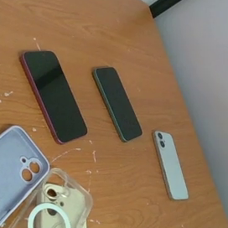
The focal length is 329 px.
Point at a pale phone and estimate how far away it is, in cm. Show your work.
Pixel: (170, 163)
Edge pixels: (160, 131), (180, 200)
Size in pixels = √((180 − 160)² + (200 − 131)²) = 72 px
Actual size ≈ 14.6 cm
Depth = focal length × actual size / size in pixels = 329 × 14.6 / 72 = 66.7 cm
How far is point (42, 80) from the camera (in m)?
0.48
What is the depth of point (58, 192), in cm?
42.1
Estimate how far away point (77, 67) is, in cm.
57.7
